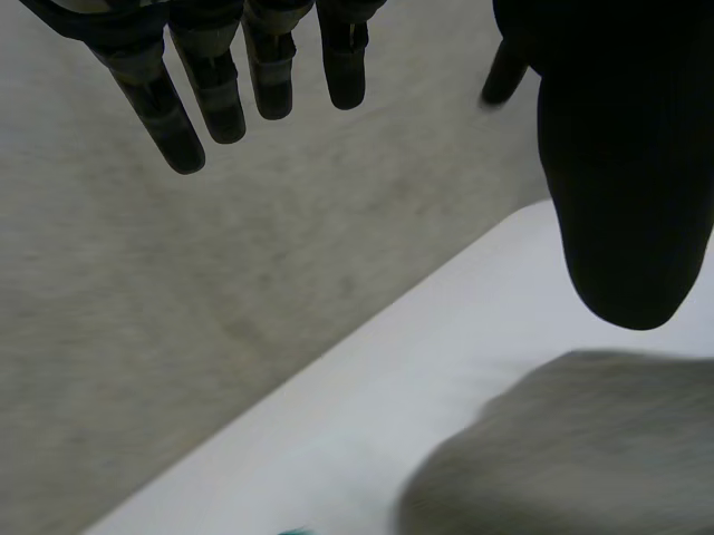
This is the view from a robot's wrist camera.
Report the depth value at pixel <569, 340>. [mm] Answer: 378
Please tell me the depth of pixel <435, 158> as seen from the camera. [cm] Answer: 83
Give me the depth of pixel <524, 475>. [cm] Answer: 27
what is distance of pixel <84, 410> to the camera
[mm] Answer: 538
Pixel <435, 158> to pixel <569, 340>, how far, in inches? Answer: 21
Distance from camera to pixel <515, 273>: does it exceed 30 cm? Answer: Yes.
